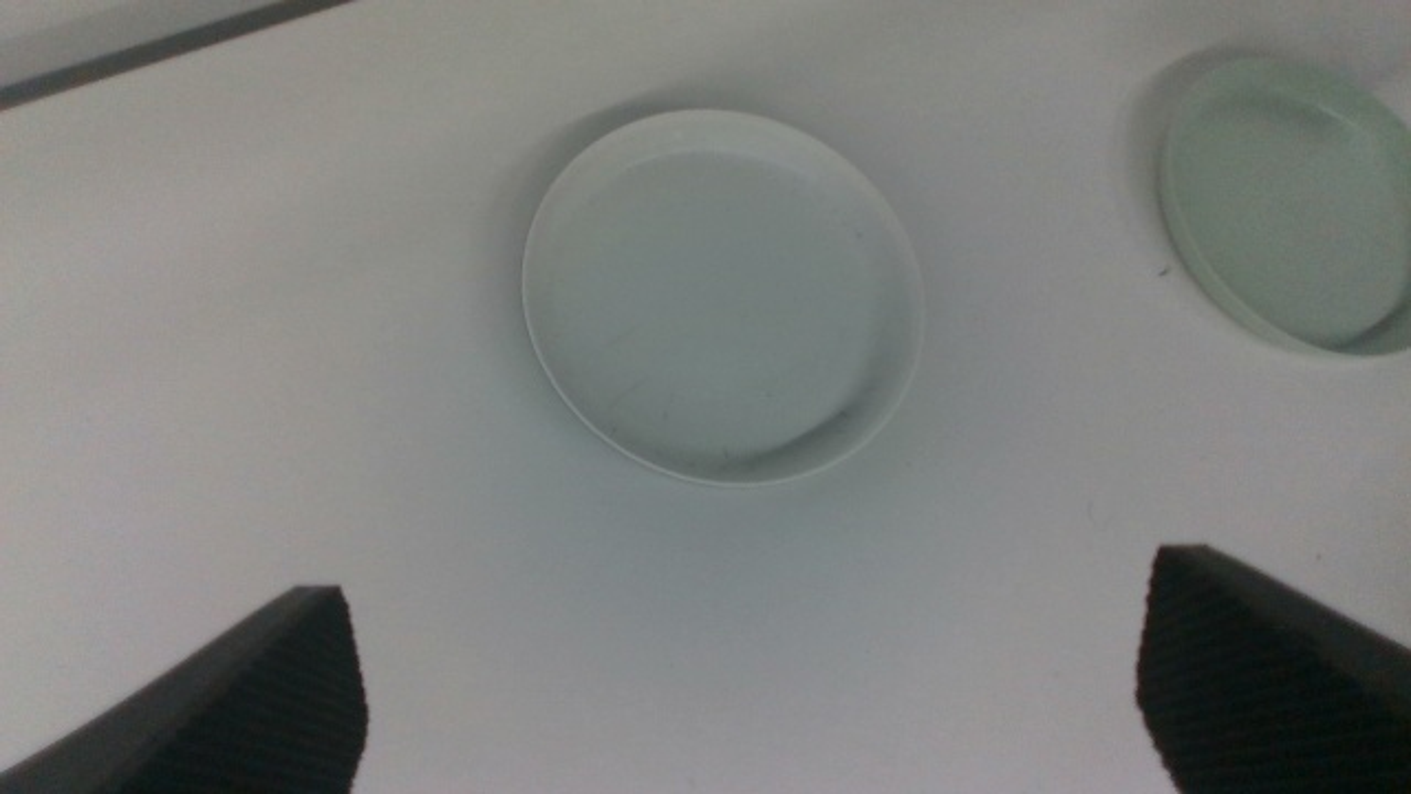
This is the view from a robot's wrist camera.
Operator: Am I right that the white bowl located at (722, 292) is wider than 0.3 metres?
Robot: No.
Operator: How far is the table located at (287, 378) from where the picture was taken?
Robot: About 0.424 metres.
